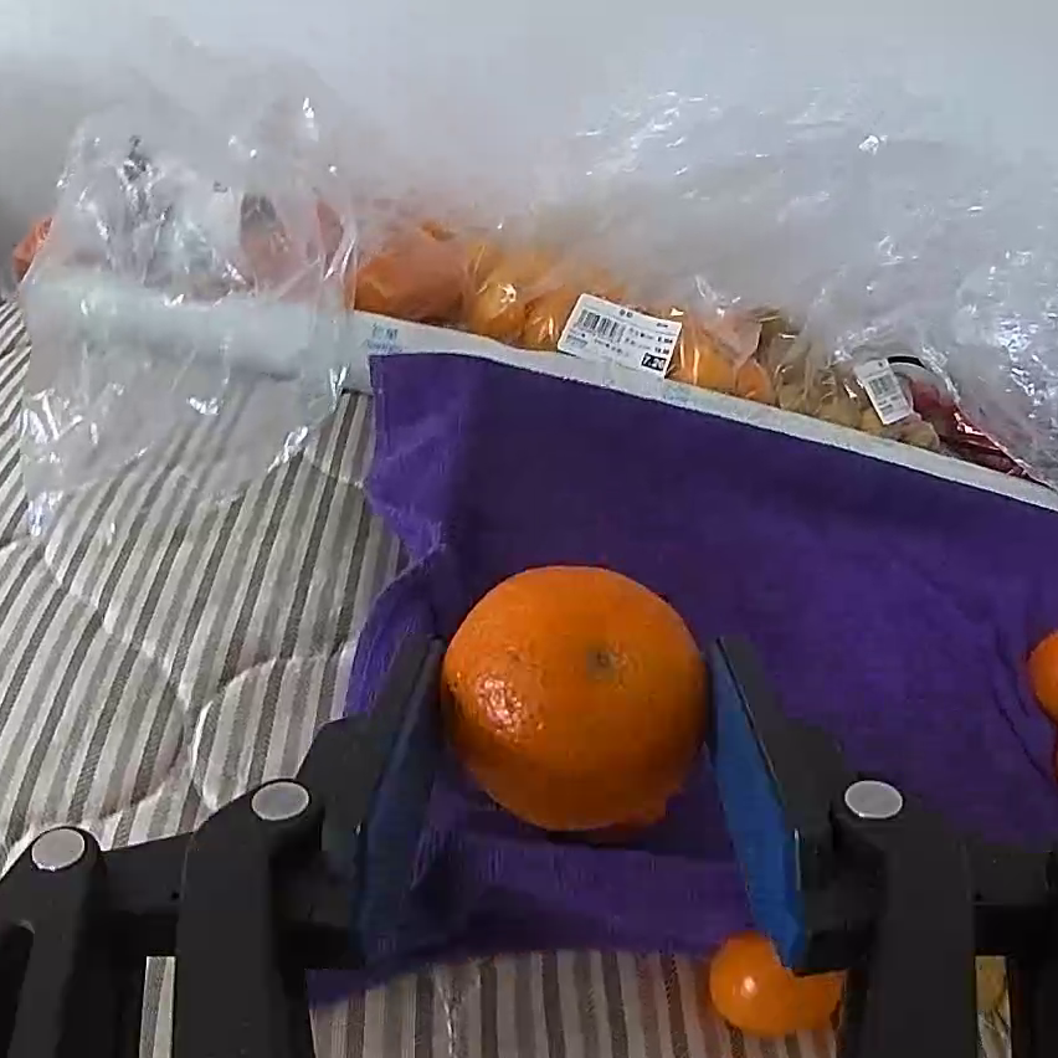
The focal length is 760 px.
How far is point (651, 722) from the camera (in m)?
0.103
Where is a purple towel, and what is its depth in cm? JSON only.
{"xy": [893, 599], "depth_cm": 30.3}
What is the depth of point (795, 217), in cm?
42.5
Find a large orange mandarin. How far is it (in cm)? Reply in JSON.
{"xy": [575, 694], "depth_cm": 10.1}
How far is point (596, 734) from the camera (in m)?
0.100
